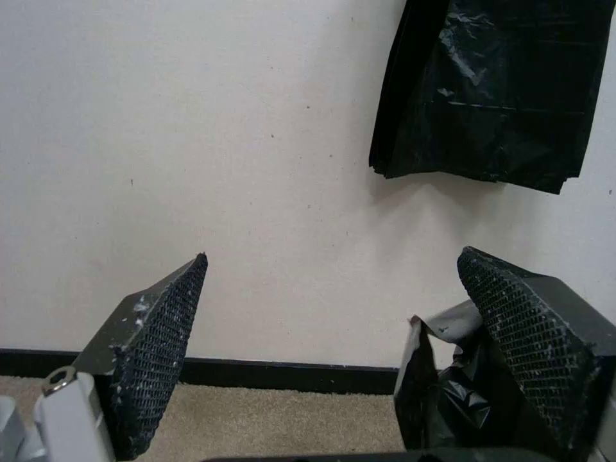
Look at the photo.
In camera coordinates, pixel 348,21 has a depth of fifty centimetres.
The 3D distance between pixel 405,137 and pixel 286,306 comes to thirty-four centimetres.
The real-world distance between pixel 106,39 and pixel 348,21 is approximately thirty-nine centimetres.
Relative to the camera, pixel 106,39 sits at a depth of fifty centimetres.
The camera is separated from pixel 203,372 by sixty-nine centimetres.
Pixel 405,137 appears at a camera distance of forty-eight centimetres.
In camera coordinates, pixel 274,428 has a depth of sixty-three centimetres.
